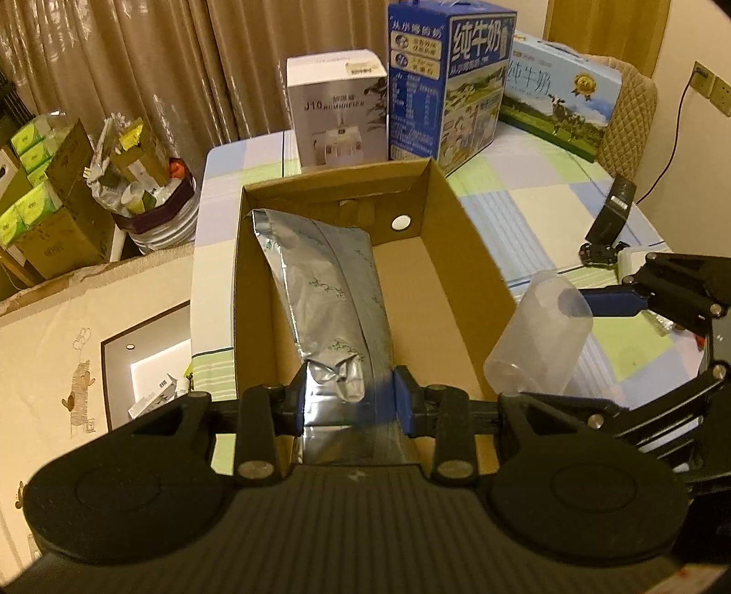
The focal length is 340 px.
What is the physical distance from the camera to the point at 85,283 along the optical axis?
787 mm

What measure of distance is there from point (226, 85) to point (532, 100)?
1225 millimetres

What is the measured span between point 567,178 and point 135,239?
1210 millimetres

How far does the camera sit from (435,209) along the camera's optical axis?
37.1cm

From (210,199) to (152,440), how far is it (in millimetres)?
537

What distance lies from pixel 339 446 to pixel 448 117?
448 millimetres

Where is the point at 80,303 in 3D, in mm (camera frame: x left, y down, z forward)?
(810, 43, 750)

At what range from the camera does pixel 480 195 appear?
0.51m

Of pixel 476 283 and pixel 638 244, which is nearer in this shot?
pixel 476 283

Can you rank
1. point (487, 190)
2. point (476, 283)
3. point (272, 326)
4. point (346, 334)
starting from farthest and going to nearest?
1. point (487, 190)
2. point (272, 326)
3. point (476, 283)
4. point (346, 334)

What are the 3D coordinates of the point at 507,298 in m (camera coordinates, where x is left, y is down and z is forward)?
(-0.119, 0.008, 0.251)

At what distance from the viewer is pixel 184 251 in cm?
82.6

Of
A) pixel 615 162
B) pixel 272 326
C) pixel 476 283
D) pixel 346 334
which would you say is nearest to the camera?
pixel 346 334

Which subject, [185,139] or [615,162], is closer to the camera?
[615,162]

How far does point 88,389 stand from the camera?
60.9 centimetres

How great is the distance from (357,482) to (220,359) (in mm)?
352

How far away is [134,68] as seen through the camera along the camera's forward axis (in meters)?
0.98

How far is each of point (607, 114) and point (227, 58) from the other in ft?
4.36

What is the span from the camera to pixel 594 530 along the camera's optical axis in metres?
0.04

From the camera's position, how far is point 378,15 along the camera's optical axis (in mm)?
1078

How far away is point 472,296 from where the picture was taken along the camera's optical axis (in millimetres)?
323

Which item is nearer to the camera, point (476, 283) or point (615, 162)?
point (476, 283)

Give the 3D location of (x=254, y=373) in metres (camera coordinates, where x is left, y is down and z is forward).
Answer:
(0.083, 0.069, 0.260)
